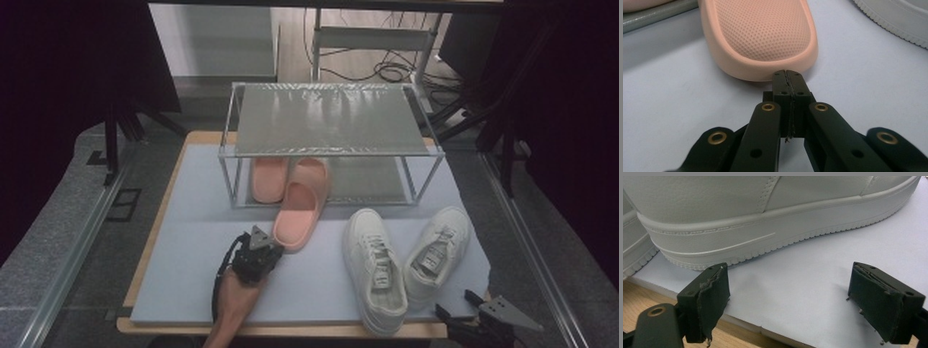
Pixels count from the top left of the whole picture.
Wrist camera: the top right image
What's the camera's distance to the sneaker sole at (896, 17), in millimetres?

It's 155 millimetres away.

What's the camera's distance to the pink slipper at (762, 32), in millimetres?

It's 110 millimetres away.

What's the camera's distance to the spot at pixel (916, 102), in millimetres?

It's 130 millimetres away.

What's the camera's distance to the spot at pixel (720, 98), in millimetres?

It's 116 millimetres away.

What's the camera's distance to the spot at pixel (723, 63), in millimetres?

It's 100 millimetres away.

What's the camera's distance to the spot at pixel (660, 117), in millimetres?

It's 106 millimetres away.

